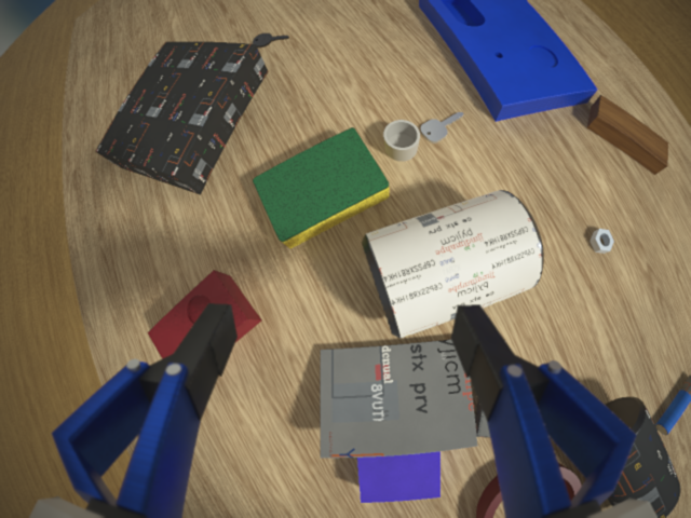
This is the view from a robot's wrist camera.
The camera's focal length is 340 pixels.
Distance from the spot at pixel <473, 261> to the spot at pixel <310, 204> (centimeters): 12.8
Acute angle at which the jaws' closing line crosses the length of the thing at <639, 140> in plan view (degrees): 28
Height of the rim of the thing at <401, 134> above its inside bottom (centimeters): 1.8
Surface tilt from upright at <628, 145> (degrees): 1
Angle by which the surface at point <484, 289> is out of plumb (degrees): 45
